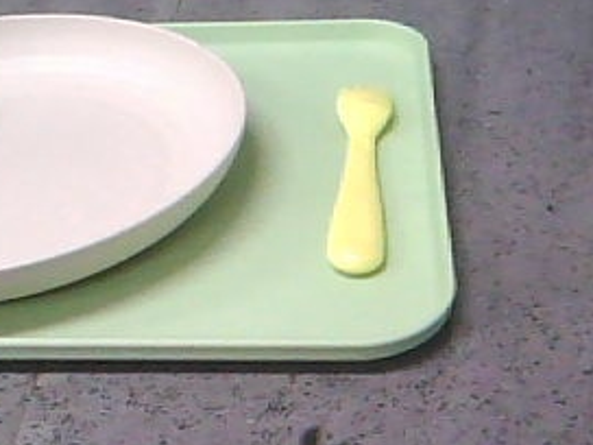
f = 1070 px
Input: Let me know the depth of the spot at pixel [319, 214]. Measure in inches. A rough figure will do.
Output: 17 in
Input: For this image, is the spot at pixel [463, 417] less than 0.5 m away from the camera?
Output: yes
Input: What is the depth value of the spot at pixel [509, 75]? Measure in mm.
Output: 544 mm
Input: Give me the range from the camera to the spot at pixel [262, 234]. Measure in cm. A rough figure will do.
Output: 43 cm
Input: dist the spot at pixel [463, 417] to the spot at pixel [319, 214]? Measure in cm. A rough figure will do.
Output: 13 cm
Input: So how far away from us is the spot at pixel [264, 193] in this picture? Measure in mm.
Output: 456 mm
